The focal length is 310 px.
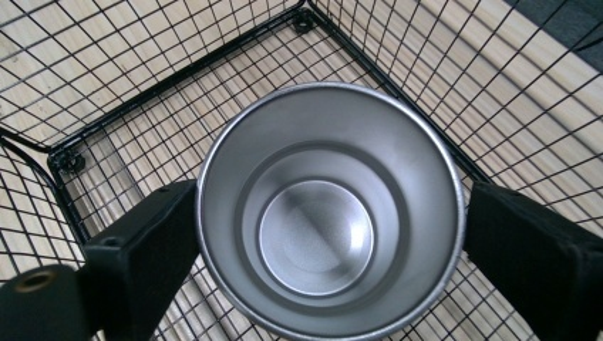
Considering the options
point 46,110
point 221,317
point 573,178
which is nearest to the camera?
point 221,317

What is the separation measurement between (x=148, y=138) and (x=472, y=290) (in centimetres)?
21.3

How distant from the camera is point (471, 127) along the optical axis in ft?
0.653

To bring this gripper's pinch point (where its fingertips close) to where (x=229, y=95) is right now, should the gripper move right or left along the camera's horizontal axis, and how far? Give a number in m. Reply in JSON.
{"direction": "left", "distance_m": 0.057}

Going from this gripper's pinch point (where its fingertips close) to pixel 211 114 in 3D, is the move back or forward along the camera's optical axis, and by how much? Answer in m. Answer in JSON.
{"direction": "forward", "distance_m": 0.092}

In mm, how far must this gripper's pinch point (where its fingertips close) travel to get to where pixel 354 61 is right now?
136

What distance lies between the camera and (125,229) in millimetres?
60

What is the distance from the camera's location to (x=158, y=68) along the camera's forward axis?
0.719 ft

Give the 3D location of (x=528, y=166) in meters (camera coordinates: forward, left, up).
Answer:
(0.190, -0.141, 0.002)

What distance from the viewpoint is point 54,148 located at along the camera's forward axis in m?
0.188

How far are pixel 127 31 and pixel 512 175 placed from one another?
285 mm

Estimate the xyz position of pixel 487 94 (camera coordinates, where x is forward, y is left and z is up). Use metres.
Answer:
(0.207, -0.125, 0.051)

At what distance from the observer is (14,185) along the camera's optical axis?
0.188 metres

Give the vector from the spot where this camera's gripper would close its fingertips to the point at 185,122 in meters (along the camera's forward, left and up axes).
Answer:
(0.090, 0.085, 0.038)

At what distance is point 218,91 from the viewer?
21.0cm

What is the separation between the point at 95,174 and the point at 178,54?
0.100 meters

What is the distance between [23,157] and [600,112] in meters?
0.357

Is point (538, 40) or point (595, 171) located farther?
point (538, 40)

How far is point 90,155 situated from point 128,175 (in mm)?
29

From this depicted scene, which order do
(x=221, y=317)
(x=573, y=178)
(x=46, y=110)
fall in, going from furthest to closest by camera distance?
(x=46, y=110)
(x=573, y=178)
(x=221, y=317)

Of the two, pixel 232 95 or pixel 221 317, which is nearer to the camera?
pixel 221 317

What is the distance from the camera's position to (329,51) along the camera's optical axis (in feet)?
0.721

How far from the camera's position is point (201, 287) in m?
0.169

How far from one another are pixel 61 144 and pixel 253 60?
0.133 meters

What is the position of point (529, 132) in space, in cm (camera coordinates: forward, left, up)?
(19.7, -14.7, 2.4)

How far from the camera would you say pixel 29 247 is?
0.583ft
